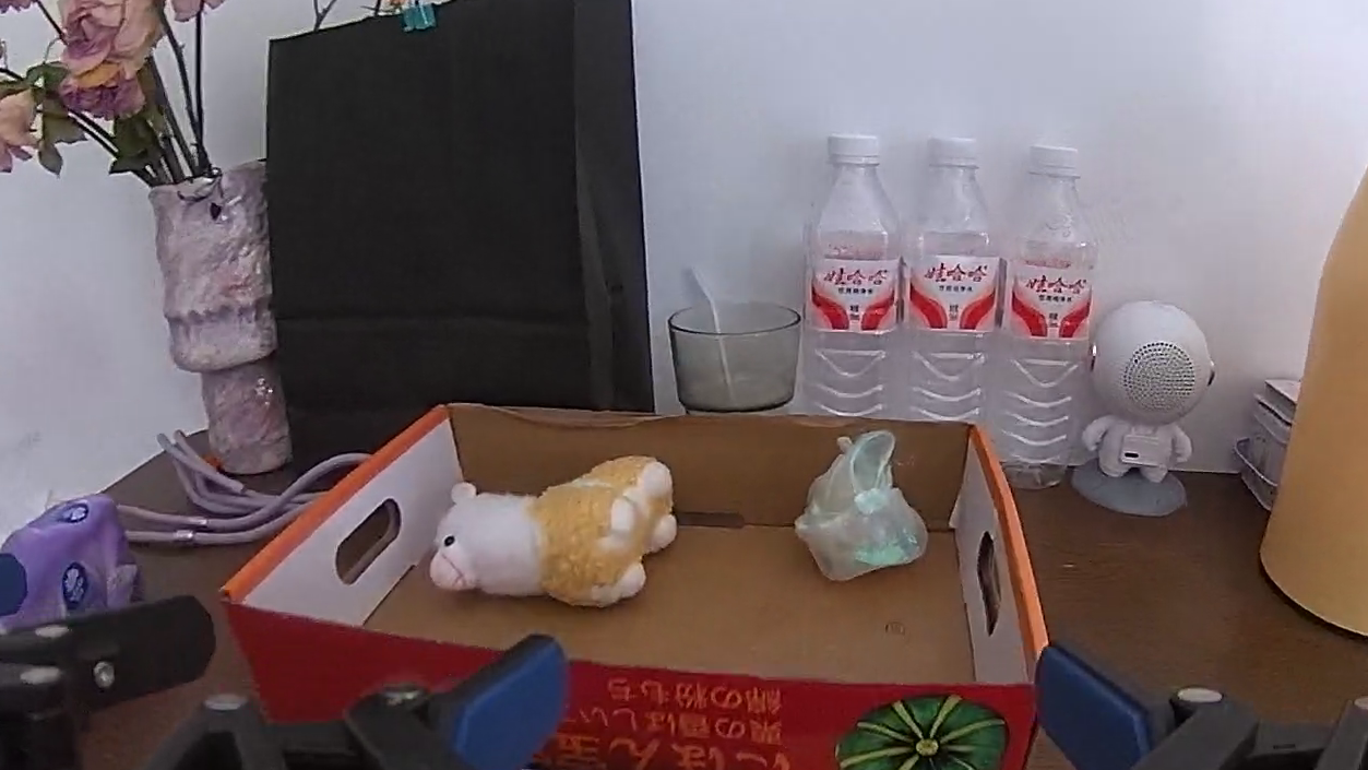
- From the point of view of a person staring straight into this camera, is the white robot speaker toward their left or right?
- Left
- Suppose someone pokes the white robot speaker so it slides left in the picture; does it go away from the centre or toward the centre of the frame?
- Toward the centre
